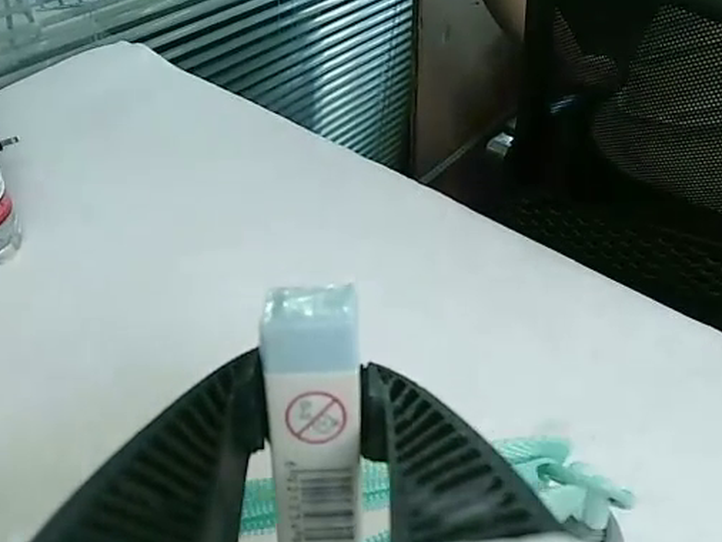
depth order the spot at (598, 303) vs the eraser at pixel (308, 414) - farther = the spot at (598, 303)
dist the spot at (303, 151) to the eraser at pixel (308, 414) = 0.497 m
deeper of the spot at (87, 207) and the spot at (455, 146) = the spot at (455, 146)
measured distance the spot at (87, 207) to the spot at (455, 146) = 0.927 m
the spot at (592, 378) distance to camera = 0.439 m
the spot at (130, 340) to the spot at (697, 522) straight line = 0.367 m
